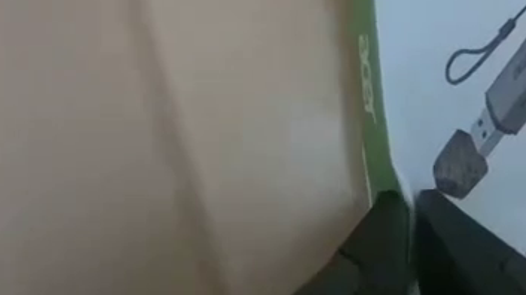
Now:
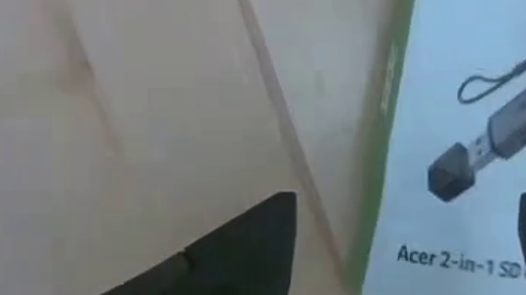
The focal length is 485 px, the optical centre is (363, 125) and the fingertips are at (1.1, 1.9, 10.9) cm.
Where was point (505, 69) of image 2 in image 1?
[490, 35]
